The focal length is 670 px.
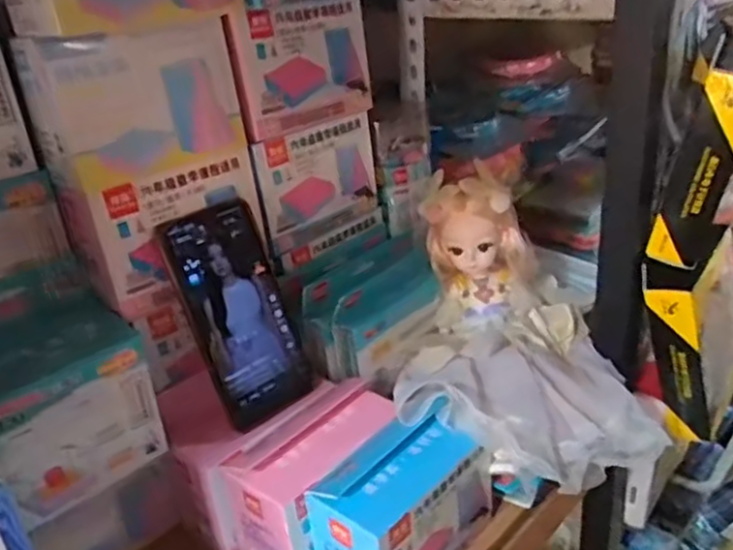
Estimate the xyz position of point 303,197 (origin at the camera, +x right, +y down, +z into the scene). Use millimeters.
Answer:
(-52, -65, 568)

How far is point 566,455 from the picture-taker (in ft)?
1.60

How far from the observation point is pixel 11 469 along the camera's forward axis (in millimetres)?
424

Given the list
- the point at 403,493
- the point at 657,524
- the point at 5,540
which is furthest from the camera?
the point at 657,524

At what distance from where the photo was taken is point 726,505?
4.013ft

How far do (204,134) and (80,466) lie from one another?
9.50 inches

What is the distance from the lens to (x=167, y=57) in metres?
0.45

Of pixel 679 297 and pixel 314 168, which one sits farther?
pixel 314 168

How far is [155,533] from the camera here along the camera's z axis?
1.814 ft

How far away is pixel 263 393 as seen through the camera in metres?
0.52

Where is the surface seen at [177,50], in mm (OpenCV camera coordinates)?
(-125, -149, 457)

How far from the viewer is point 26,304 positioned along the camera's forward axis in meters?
0.48

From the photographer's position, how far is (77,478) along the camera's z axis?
46.3 cm

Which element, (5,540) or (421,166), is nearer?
(5,540)

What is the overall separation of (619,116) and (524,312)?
183 mm

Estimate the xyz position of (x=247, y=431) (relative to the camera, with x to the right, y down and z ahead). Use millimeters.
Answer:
(-90, 119, 517)

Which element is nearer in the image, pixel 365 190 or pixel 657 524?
pixel 365 190

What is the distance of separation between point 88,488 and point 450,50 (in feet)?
2.67

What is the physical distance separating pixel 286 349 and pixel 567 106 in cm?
57.7

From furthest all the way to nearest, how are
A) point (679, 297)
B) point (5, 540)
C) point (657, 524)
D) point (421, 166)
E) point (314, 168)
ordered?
point (657, 524) → point (421, 166) → point (314, 168) → point (679, 297) → point (5, 540)

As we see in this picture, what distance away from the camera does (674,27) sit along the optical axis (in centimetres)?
47.7

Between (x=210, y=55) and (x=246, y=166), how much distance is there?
0.08 metres

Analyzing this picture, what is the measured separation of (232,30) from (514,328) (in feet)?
1.06
